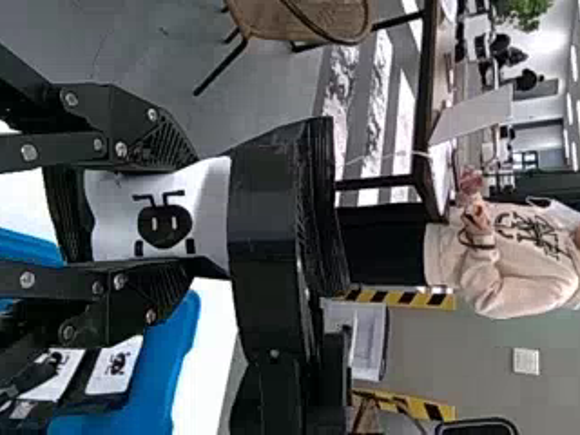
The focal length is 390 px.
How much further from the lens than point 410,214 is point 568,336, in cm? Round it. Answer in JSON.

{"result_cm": 37}

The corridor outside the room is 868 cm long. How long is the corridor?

The corridor is 868 cm long.

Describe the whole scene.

A black gripper holds an item with a white label and a black cartoon face in a bright indoor space, with the view turned sideways. More items with similar labels lie near a blue surface at the lower left. A person in a cream sweatshirt stands near a table, with a woven chair and other people further away.

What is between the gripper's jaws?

A white-labelled item with a black cartoon face is between the gripper's jaws.

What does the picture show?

A black gripper holds a white-labelled item in a workspace while a person in a cream top stands nearby.

